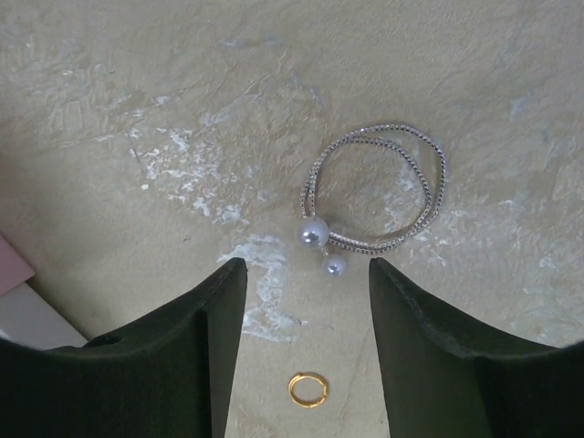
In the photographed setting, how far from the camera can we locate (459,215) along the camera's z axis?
0.18m

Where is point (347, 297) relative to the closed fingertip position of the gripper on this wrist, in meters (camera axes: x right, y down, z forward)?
(0.022, 0.021, 0.047)

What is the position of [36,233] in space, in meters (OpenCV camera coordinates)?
(-0.126, 0.007, 0.199)

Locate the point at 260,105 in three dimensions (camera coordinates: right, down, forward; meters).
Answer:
(-0.014, -0.050, 0.175)

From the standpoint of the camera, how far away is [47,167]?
190 mm

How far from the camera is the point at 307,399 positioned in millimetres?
214

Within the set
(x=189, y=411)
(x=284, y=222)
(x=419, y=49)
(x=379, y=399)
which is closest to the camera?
(x=189, y=411)

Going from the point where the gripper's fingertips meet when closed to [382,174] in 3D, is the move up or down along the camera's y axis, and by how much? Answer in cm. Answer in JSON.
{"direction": "up", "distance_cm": 3.8}

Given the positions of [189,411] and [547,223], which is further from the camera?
[547,223]

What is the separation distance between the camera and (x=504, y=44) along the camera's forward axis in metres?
0.16

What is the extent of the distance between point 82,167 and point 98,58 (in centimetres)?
4.9

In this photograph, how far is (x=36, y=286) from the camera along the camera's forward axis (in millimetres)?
208

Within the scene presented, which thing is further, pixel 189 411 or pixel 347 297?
pixel 347 297

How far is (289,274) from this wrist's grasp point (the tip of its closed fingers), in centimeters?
4.7

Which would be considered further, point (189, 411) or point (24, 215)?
point (24, 215)

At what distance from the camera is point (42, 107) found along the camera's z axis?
18.3 cm

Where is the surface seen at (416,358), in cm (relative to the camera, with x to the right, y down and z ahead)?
(2.6, 2.9, 8.1)

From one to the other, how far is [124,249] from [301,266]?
87 mm

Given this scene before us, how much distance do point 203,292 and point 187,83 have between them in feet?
0.35

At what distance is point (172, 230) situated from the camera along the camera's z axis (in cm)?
19.4

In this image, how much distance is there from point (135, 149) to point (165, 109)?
0.02 metres

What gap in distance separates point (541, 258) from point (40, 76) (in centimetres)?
24.4

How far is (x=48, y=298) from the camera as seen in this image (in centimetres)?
20.9

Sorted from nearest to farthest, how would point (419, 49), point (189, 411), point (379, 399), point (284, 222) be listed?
1. point (189, 411)
2. point (419, 49)
3. point (284, 222)
4. point (379, 399)

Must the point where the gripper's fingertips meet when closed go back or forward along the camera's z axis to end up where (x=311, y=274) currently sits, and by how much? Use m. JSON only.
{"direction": "forward", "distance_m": 0.045}

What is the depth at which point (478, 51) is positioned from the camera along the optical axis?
0.16 metres

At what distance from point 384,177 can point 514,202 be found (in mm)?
61
